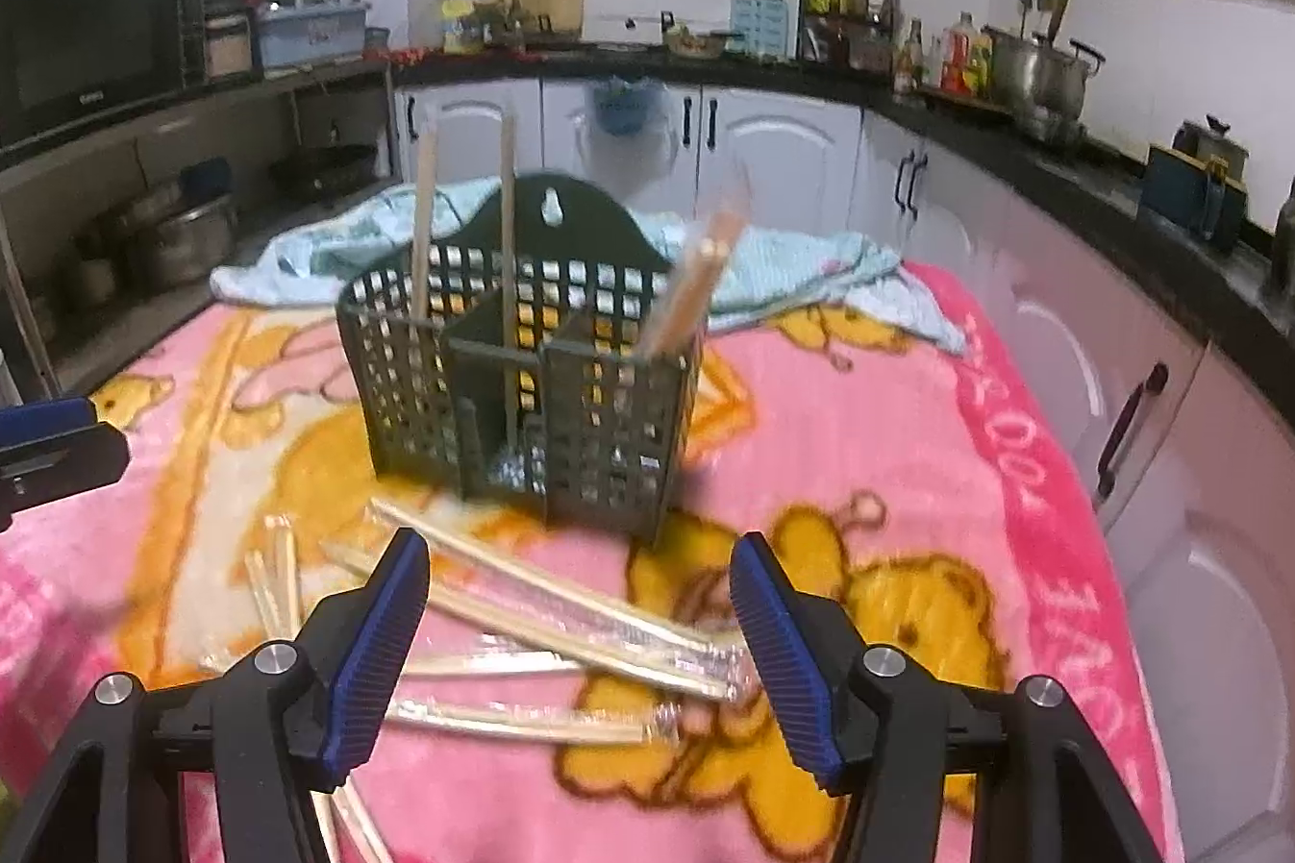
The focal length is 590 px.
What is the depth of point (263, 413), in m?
0.39
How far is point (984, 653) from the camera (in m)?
0.22
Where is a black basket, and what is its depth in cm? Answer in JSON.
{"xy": [603, 417], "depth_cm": 25.8}
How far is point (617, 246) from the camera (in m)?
0.29
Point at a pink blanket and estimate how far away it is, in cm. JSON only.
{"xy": [908, 482], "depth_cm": 31.9}
